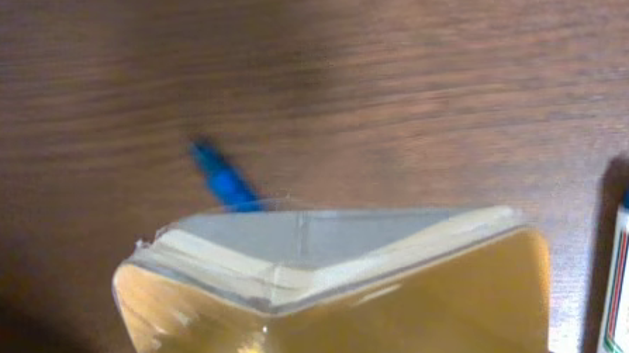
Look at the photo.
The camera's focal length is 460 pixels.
Range to the point at (398, 108) in inches? Leave out the unit. 7.0
Find the distance between the point at (622, 248) and the camera. I need it in inches. Leave out the unit. 6.1
Tell me the distance between the point at (622, 248) and the point at (334, 305). I need it in inches. Leave out the unit. 5.5
From where the camera is, is the point at (525, 45) the more distant one compared to the point at (334, 305)? yes
The point at (604, 146) — depth in inches? Leave out the unit. 6.3
Can you tell how far the point at (536, 107) is from the camera in inches? Leave out the unit. 6.4
